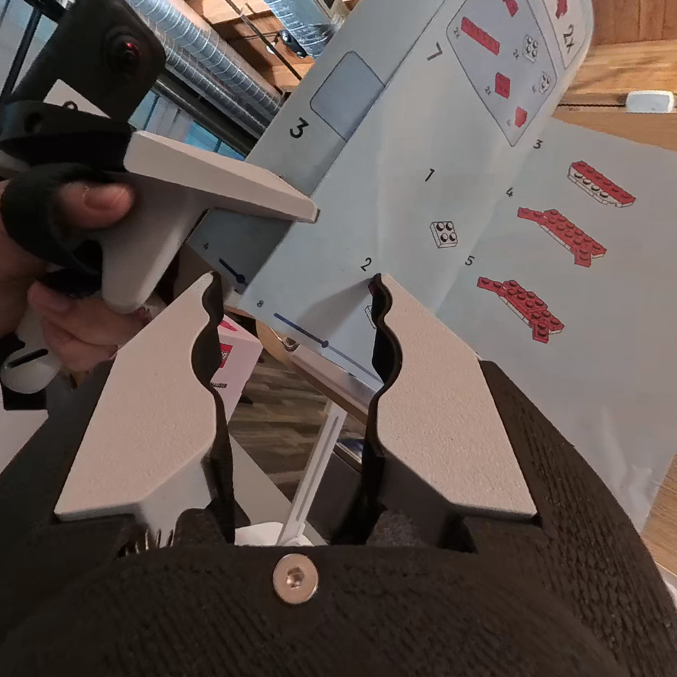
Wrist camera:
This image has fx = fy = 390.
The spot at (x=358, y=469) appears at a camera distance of 1767 mm.
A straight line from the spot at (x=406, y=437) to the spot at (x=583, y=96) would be 3814 mm long.
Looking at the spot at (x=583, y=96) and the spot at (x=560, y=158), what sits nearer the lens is the spot at (x=560, y=158).
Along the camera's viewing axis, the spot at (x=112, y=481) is 64 mm out.
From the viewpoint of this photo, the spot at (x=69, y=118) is 114 mm away.
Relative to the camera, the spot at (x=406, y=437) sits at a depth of 77 mm.
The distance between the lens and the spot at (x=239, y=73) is 4409 mm.
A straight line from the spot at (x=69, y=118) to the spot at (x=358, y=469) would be 1780 mm long.
